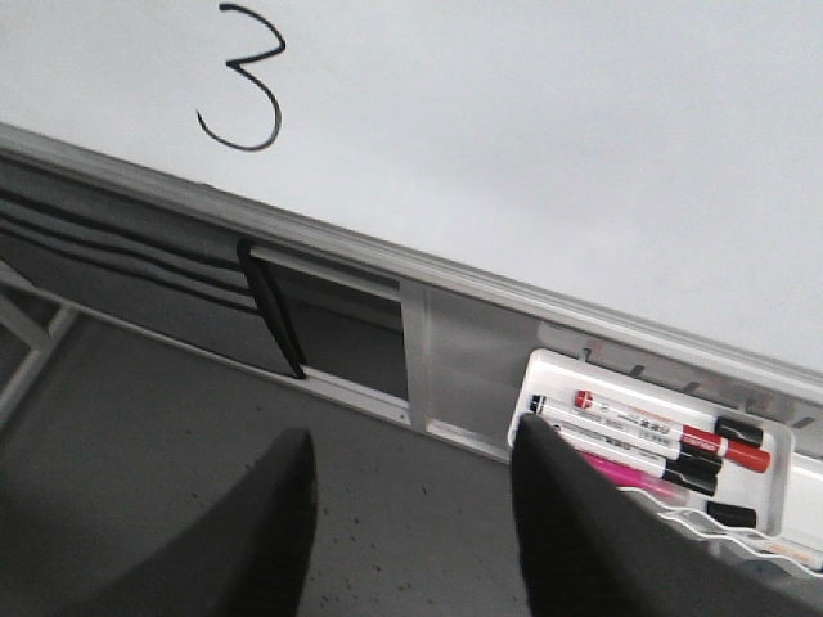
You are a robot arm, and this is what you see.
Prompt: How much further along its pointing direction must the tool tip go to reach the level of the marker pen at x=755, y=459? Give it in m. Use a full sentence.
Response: The approach-axis offset between the TCP and the marker pen at x=755, y=459 is 0.293 meters.

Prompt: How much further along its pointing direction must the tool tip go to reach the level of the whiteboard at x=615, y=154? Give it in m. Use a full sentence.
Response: The approach-axis offset between the TCP and the whiteboard at x=615, y=154 is 0.224 meters.

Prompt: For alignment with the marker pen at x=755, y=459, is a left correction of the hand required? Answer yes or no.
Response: No.

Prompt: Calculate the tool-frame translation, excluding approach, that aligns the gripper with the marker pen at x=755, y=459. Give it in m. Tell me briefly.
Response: You'd move 0.253 meters right and 0.207 meters down.

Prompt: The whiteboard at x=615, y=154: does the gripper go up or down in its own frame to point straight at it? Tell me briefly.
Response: Go up.

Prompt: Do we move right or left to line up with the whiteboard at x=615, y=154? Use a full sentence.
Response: Relative to the end effector, the whiteboard at x=615, y=154 falls on the right.

